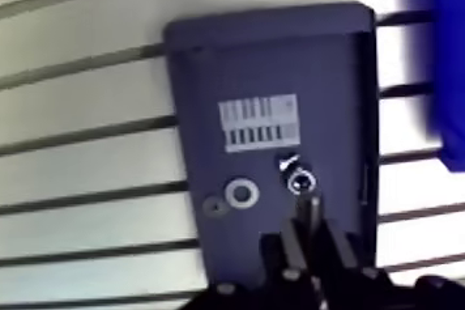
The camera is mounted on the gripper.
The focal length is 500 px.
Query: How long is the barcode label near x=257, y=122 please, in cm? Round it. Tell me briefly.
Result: Probably 5 centimeters.
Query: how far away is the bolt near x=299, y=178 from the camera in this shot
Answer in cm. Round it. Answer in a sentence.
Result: The bolt near x=299, y=178 sits about 34 centimeters away.
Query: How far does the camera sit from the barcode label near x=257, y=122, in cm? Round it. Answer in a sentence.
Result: I'd say 33 centimeters.
